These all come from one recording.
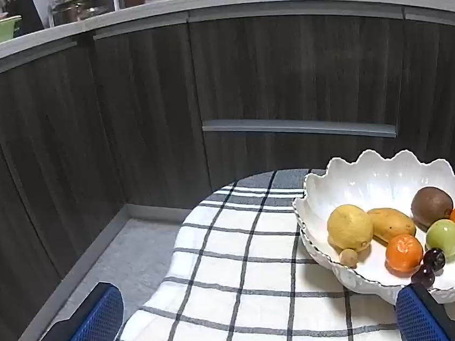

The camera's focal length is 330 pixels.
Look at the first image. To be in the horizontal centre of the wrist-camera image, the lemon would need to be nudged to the left.
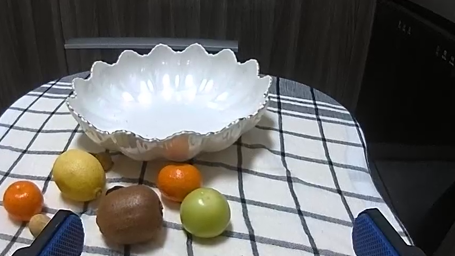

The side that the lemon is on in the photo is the left.
